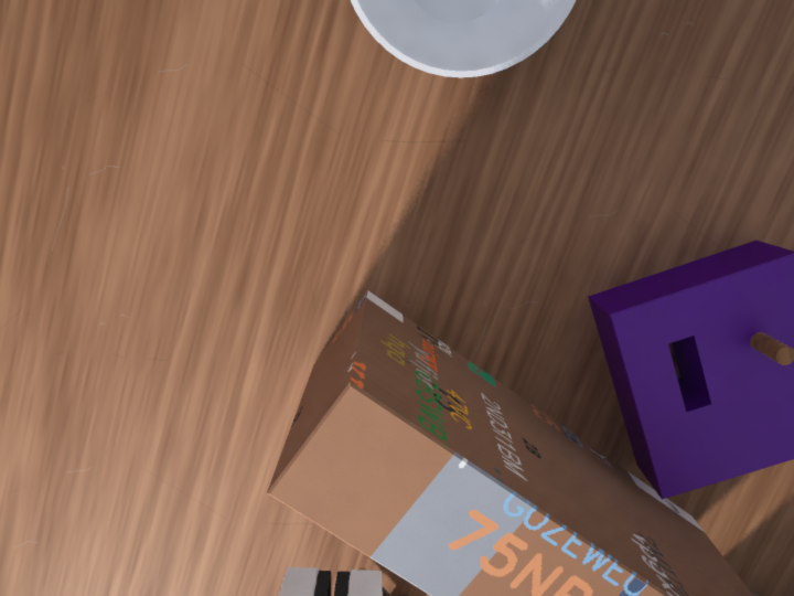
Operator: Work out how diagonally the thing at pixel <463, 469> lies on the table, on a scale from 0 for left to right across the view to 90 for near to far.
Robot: approximately 36°
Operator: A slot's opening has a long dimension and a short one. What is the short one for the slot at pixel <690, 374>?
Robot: approximately 1.0 cm
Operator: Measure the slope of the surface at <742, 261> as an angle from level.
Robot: approximately 90°
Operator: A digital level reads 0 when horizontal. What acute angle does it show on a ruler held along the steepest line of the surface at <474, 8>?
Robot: approximately 0°
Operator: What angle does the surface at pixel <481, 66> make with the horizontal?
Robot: approximately 65°
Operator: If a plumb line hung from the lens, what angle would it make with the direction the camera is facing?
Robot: approximately 14°
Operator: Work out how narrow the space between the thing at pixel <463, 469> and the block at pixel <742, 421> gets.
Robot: approximately 0.5 cm
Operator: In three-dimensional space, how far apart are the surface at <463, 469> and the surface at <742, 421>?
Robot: approximately 14.6 cm
